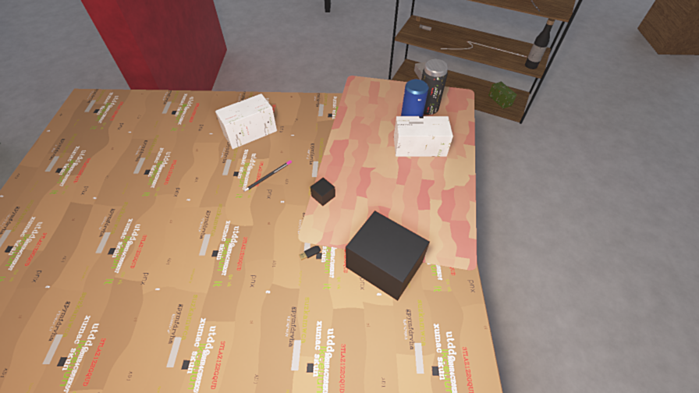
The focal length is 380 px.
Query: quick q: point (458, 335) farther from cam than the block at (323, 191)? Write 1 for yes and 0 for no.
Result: 0
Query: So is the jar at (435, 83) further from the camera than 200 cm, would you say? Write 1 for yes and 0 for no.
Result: 0
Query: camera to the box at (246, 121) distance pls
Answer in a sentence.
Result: The photo places the box at (246, 121) at a depth of 88.3 cm.
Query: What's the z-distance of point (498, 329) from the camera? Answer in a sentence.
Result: Seen from the camera, point (498, 329) lies at a depth of 136.4 cm.
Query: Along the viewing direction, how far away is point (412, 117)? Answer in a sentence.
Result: The camera is separated from point (412, 117) by 88.8 cm.
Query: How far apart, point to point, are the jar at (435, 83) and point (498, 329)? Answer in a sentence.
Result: Point (498, 329) lies at a distance from the jar at (435, 83) of about 94.0 cm.
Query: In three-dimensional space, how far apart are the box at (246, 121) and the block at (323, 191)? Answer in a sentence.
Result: The straight-line distance between the box at (246, 121) and the block at (323, 191) is 26.4 cm.
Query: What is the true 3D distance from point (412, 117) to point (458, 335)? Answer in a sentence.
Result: From point (412, 117) to point (458, 335) it is 48.9 cm.
